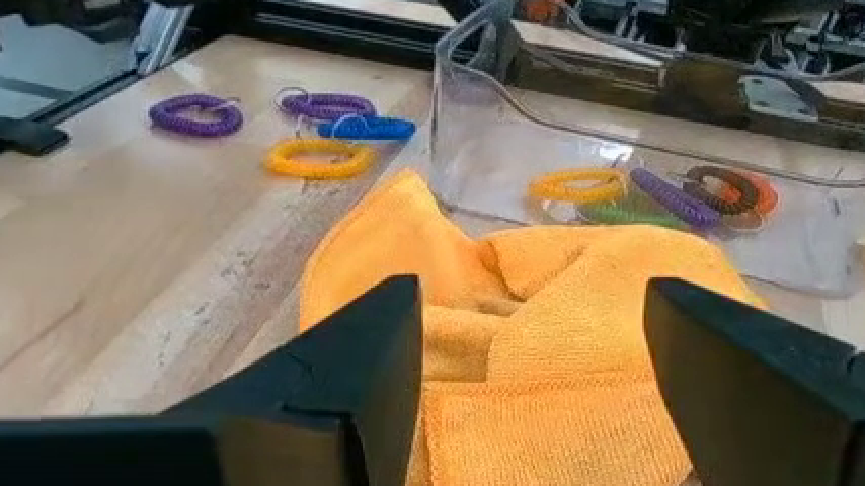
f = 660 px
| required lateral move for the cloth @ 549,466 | right |
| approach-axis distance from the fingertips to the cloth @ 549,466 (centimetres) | 8.7 |
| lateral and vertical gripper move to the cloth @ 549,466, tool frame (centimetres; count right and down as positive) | [2.2, 11.5] |
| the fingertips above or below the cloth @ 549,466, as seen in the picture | above |
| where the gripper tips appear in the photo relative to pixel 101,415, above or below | above |
